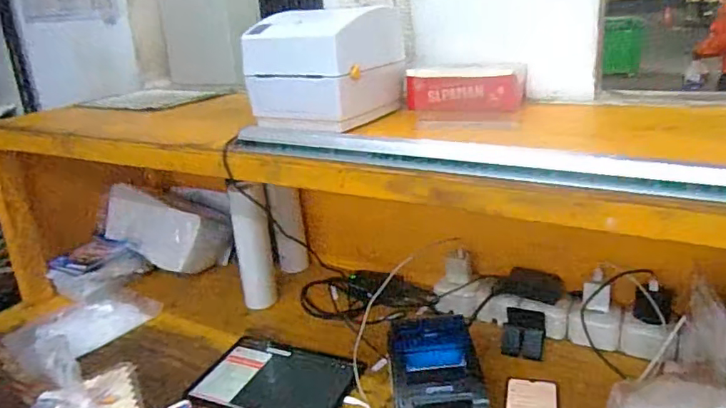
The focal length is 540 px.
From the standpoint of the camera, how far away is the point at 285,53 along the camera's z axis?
29.12 inches

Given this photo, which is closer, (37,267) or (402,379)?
(402,379)

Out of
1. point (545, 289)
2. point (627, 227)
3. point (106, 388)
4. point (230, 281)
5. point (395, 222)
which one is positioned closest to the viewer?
point (627, 227)

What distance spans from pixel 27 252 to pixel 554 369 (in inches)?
41.52

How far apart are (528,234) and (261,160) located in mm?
541

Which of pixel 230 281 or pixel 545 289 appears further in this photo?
pixel 230 281

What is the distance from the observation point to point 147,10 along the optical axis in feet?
4.351

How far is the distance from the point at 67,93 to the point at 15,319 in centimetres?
70.6

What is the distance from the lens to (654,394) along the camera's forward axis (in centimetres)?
58.8

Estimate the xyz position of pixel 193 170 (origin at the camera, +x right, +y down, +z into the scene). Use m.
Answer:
(-0.230, -0.047, 0.742)

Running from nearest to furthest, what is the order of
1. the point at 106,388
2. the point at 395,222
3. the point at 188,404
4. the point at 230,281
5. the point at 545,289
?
the point at 106,388
the point at 188,404
the point at 545,289
the point at 395,222
the point at 230,281

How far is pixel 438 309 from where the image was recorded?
0.976 meters

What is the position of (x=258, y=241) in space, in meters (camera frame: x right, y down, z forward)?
(-0.198, 0.069, 1.044)

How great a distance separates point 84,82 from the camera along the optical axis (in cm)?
148.3

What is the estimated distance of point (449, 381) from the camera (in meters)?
0.749

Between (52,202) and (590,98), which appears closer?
(590,98)

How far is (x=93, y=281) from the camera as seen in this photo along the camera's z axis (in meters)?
1.150

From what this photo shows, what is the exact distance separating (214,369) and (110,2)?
94.7 cm

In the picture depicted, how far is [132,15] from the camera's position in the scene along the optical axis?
1.303 metres

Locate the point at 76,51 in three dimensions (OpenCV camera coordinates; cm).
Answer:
(-77.2, -41.6, 145.8)

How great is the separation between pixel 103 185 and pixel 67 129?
0.362m

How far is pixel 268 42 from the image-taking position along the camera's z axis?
2.446ft

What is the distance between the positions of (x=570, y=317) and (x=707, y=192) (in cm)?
46.3
